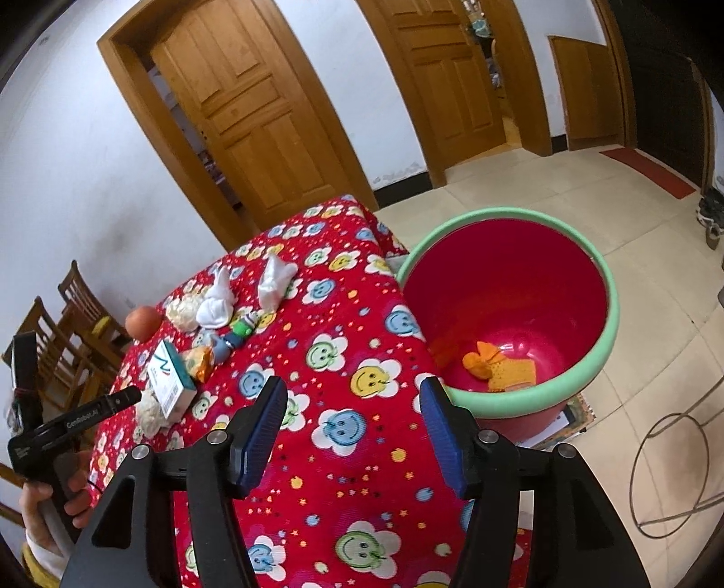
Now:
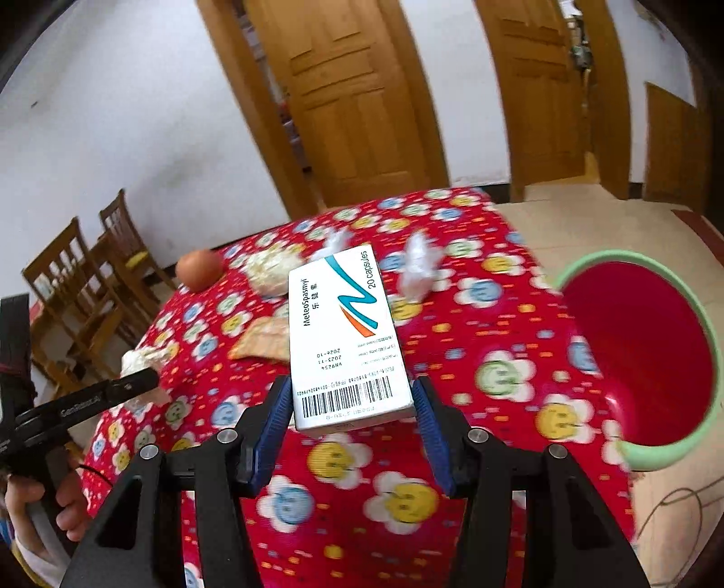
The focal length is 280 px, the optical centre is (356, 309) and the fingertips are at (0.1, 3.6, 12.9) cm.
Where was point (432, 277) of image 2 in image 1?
[275, 289]
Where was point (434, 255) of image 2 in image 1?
[285, 271]
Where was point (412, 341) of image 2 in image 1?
[267, 341]
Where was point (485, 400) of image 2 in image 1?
[311, 373]
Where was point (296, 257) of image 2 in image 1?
[199, 297]
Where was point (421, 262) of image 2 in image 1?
[270, 280]
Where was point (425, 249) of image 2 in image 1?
[275, 268]
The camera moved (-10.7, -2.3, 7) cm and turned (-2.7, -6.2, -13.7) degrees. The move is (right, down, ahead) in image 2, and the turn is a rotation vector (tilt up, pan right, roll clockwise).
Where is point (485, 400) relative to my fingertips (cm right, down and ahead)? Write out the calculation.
Match in image 1: (311, 373)
Lens distortion: too large to triangulate
Estimated depth ≈ 15.9 cm
Right of the camera ≈ 8.3 cm
Down from the camera ≈ 5.8 cm
Offset = (right, down, depth) − fingertips = (8.3, 5.8, 15.9) − (0.1, 3.6, 12.9) = (8.2, 2.2, 3.0) cm
Is that point where the fingertips would close? no
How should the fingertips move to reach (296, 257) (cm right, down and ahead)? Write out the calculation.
Match in image 1: (199, 297)
Lens distortion: too large to triangulate
Estimated depth ≈ 29.8 cm
Right of the camera ≈ -6.6 cm
Down from the camera ≈ -5.7 cm
Offset = (right, down, depth) − fingertips = (-6.6, -5.7, 29.8) − (0.1, 3.6, 12.9) = (-6.7, -9.3, 16.9) cm
Is that point where the fingertips would close? no
